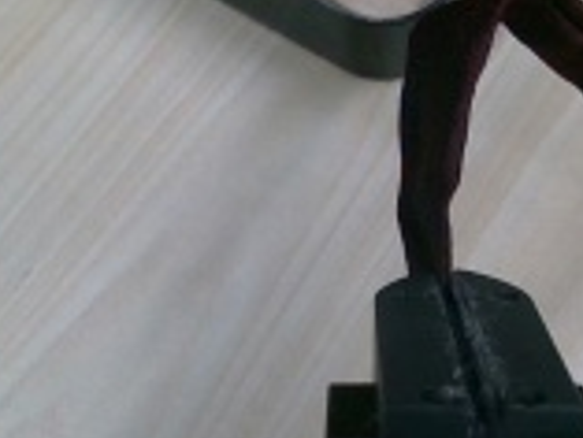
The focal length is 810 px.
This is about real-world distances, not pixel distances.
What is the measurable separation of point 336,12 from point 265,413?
0.098 meters

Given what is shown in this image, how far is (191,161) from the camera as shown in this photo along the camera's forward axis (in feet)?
0.716

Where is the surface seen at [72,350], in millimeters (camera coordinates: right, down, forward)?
(-54, 33, 206)

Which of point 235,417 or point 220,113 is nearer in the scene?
point 235,417

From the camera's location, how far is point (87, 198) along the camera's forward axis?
218 millimetres

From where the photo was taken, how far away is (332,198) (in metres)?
0.211

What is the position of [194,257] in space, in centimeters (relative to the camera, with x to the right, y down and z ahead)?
(-2.4, 1.0, 21.0)

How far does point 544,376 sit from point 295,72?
153 millimetres

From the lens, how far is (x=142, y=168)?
219 mm

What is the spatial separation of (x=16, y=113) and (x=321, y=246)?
0.296 feet

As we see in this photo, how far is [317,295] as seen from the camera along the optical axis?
0.669ft

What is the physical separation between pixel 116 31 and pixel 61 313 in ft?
0.259

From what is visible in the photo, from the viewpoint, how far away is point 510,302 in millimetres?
108

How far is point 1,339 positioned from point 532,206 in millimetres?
139

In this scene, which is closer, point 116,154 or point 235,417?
point 235,417

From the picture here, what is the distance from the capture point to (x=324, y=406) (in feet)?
0.639

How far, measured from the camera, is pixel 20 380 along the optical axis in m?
0.205

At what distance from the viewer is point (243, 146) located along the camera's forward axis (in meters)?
0.218

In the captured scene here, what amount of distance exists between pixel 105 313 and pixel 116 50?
73mm

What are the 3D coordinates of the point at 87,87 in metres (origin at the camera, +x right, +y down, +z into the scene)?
(-0.054, -0.035, 0.228)
